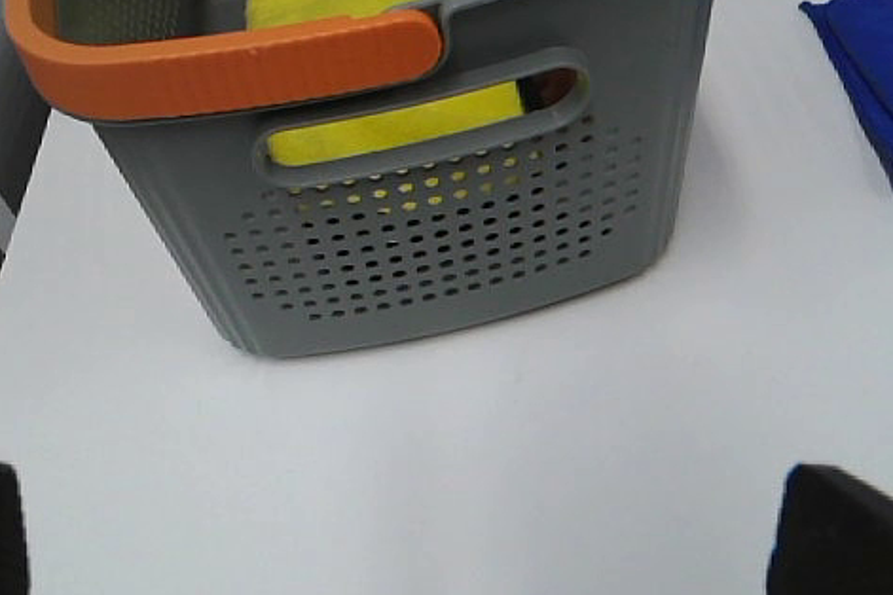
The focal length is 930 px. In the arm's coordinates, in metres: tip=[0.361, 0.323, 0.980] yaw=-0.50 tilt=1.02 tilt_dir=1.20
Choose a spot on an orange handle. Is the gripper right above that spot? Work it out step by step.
Orange handle: at (220, 59)
Going straight down, the gripper lands: below the picture
Error right in the picture ≈ -0.066 m
Error up in the picture ≈ 0.173 m
Picture right, in the arm's axes = (cos(yaw), sin(yaw)) = (cos(-0.50), sin(-0.50)) = (0.878, -0.479)
Picture up, in the arm's axes = (-sin(yaw), cos(yaw)) = (0.479, 0.878)
Move = error right × picture right + error up × picture up = -0.066 × (0.878, -0.479) + 0.173 × (0.479, 0.878) = (0.025, 0.184) m
Goal = tip + move = (0.361, 0.323) + (0.025, 0.184) = (0.386, 0.507) m
Length of the move = √(0.025² + 0.184²) = 0.186 m
Lined up (within 0.02 m)? 0.186 ≥ 0.02, so no
